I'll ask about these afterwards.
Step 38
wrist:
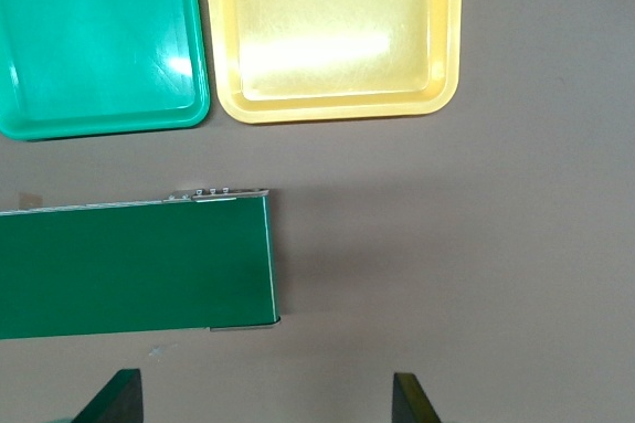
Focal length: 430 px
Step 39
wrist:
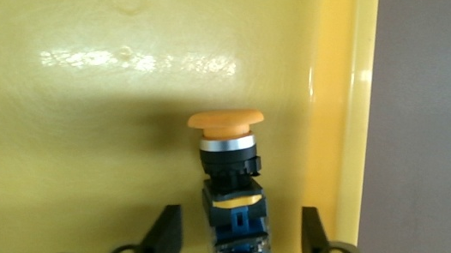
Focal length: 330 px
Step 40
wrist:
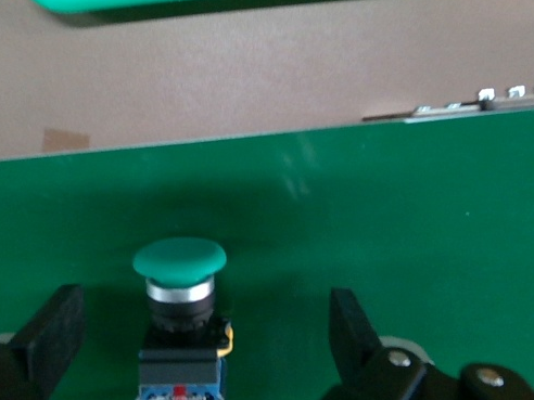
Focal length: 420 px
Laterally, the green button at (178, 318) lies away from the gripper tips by 13 millimetres to the left.
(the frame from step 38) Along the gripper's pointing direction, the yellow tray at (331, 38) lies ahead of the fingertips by 345 millimetres.
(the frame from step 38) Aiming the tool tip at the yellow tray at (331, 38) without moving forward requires 50 millimetres to the right and 233 millimetres up.
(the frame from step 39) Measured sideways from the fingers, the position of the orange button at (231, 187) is 6 millimetres to the left.
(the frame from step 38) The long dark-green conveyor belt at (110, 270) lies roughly 374 millimetres from the fingertips.
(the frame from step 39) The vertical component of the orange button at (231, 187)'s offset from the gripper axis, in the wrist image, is 18 millimetres up.
